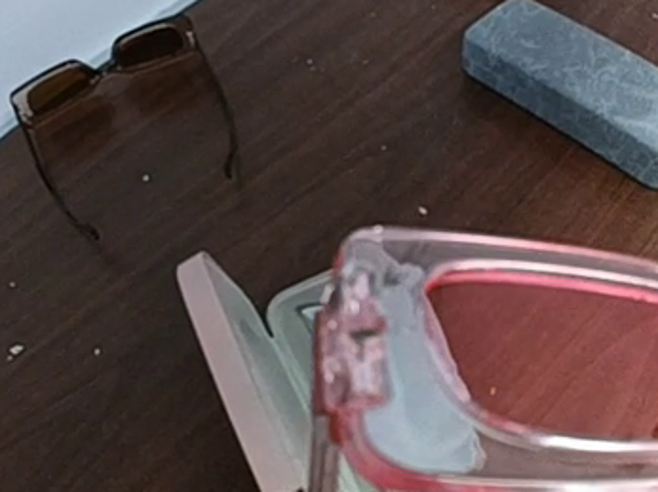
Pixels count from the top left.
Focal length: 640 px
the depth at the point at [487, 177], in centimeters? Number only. 37.1
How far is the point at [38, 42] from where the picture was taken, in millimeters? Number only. 458
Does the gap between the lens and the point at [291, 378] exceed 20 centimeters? Yep.
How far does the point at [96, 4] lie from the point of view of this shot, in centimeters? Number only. 47.7
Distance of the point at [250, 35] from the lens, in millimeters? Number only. 474
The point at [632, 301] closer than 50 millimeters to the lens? Nope.
